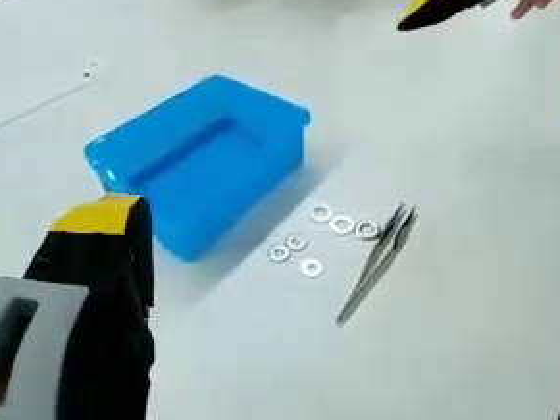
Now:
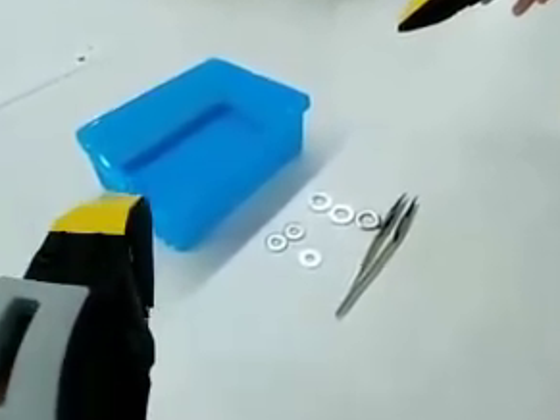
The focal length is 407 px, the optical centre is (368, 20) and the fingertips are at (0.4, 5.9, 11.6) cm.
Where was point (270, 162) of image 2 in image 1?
[271, 176]
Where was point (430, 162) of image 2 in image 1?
[428, 174]
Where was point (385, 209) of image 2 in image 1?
[385, 219]
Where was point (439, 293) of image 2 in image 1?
[438, 300]
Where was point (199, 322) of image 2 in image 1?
[204, 330]
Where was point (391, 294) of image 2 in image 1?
[392, 302]
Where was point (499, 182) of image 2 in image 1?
[496, 191]
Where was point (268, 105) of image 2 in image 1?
[270, 120]
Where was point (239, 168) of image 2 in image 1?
[242, 182]
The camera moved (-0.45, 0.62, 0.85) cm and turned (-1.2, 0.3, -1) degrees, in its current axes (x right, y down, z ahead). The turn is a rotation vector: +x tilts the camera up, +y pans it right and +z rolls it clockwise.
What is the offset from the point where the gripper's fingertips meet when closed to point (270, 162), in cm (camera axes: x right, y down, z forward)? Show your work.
In image 1: (271, 176)
Lens distortion: too large to triangulate
Estimated depth ≈ 30.2 cm
Right of the camera ≈ -7.8 cm
Down from the camera ≈ 11.2 cm
Offset = (right, down, depth) - fingertips = (-7.8, 11.2, 30.2) - (0.4, 5.9, 11.6) = (-8.2, 5.3, 18.6) cm
Is that point where the fingertips would close? no
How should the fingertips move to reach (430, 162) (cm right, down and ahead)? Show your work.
In image 1: (428, 174)
Lens distortion: small
Corrected for the turn = (428, 174) rotated by (1.2, -0.3, 1) degrees = (423, 165)
Parallax in x = 423 - 430 = -7 px, too small to triangulate
Estimated depth ≈ 34.1 cm
Right of the camera ≈ 5.4 cm
Down from the camera ≈ 12.5 cm
Offset = (right, down, depth) - fingertips = (5.4, 12.5, 34.1) - (0.4, 5.9, 11.6) = (5.0, 6.6, 22.5) cm
Is that point where the fingertips would close? no
